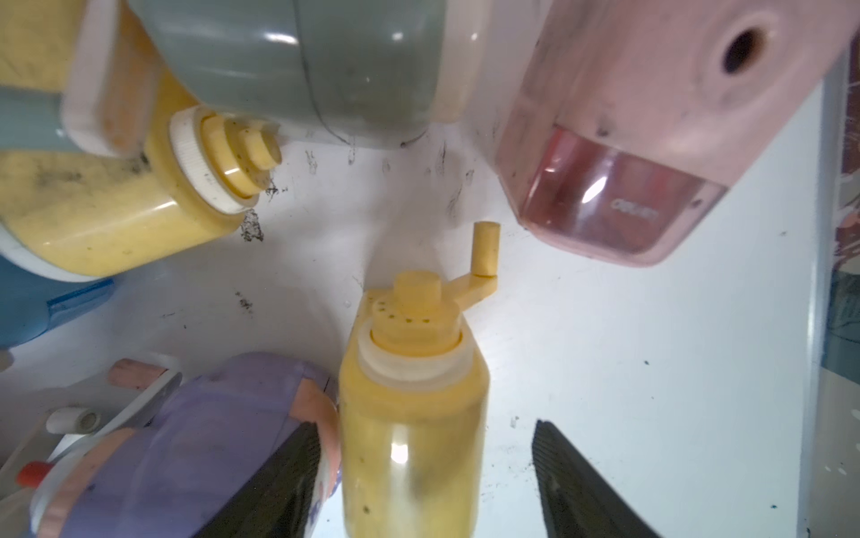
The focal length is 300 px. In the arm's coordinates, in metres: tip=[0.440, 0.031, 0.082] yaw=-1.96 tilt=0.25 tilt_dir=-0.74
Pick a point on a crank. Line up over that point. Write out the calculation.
Crank: at (484, 252)
Spot straight below the gripper: (418, 335)
Error right in the picture ≈ 0.026 m
Error up in the picture ≈ 0.048 m
Picture right, in the arm's axes = (cos(yaw), sin(yaw)) = (cos(-1.96), sin(-1.96)) = (-0.379, -0.925)
Picture up, in the arm's axes = (-sin(yaw), cos(yaw)) = (0.925, -0.379)
Move = error right × picture right + error up × picture up = 0.026 × (-0.379, -0.925) + 0.048 × (0.925, -0.379) = (0.035, -0.042) m
Target = tip + move = (0.440, 0.031) + (0.035, -0.042) = (0.475, -0.011) m
Distance to move = √(0.035² + (-0.042)²) = 0.055 m
Lined up already (within 0.02 m)? 0.055 ≥ 0.02, so no
